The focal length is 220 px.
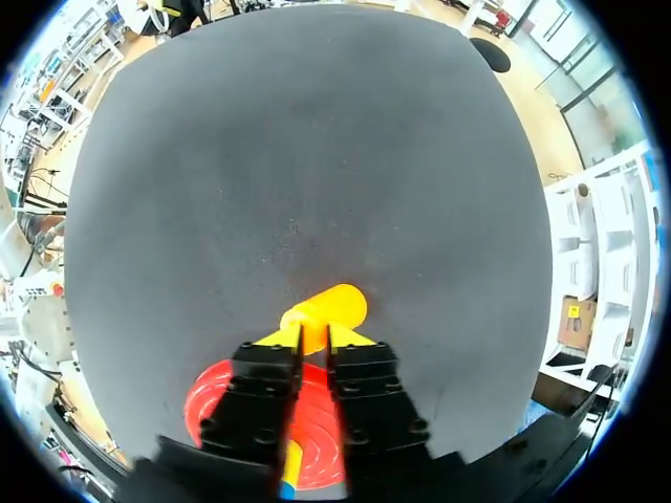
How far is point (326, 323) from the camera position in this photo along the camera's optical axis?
11.9cm

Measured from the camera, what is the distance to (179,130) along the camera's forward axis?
166 mm

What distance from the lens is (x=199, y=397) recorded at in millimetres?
124

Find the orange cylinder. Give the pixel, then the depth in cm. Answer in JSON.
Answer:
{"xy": [326, 307], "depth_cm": 12.7}

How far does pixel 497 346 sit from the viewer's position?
147mm

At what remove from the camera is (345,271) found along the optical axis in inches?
6.10

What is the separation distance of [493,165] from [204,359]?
321 millimetres

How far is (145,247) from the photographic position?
0.156 metres

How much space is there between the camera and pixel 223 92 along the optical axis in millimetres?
169

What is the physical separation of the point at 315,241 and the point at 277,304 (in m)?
0.053

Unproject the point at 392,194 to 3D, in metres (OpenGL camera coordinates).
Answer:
(0.053, 0.038, -0.159)

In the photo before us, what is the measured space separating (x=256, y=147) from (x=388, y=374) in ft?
0.584

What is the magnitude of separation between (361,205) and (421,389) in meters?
0.163

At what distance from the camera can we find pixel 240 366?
0.248 feet

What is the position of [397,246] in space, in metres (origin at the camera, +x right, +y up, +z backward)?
(0.055, -0.001, -0.156)
